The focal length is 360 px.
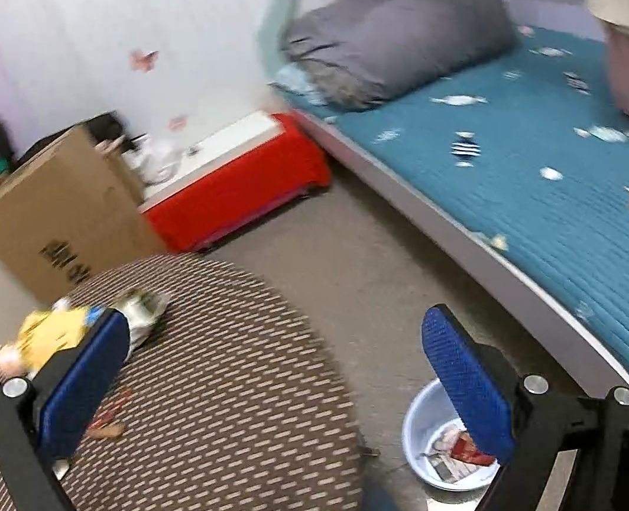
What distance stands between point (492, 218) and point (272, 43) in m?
1.35

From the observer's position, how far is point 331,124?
1.23 m

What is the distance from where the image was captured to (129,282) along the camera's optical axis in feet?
1.47

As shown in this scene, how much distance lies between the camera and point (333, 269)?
4.398 feet

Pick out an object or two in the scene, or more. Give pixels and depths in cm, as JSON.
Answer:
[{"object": "yellow packet", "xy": [55, 333], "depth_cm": 28.4}]

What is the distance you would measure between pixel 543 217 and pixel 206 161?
127.1cm

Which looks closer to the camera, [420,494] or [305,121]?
[420,494]

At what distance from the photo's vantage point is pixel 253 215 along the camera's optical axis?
160.1 centimetres

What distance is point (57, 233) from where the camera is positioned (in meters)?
0.94

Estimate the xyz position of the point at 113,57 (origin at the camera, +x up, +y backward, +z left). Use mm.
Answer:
(866, -1265, 887)

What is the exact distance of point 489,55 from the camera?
45.06 inches

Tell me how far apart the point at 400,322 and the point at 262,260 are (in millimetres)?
666

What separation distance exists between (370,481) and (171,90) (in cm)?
169.8

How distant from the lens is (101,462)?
0.26m

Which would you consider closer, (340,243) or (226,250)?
(340,243)

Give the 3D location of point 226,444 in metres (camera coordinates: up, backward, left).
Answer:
(-0.151, -0.254, 0.064)

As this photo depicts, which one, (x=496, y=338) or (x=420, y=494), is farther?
(x=496, y=338)

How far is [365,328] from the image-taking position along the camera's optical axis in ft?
3.70
